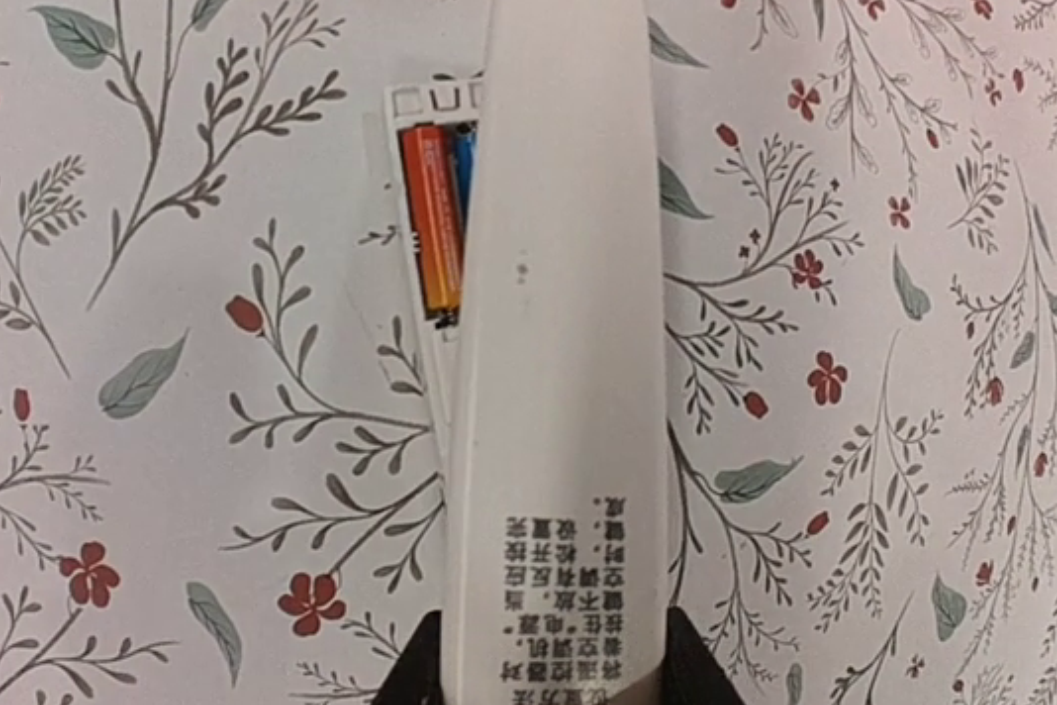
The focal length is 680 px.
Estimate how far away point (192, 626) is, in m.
0.15
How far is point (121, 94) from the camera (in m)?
0.15
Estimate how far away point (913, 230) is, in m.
0.22
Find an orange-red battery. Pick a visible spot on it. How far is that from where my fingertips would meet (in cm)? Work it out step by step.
Where the fingertips would meet: pixel (553, 639), depth ≈ 9.3 cm
Orange-red battery: pixel (426, 145), depth ≈ 15.3 cm
Ahead = object depth - fingertip depth = 15.3 - 9.3 = 6.0 cm
Right of the fingertips ≈ -2.9 cm
Down from the fingertips ≈ -8.6 cm
Straight-line distance = sqrt(ahead^2 + right^2 + down^2) = sqrt(6.0^2 + (-2.9)^2 + (-8.6)^2) = 10.9 cm
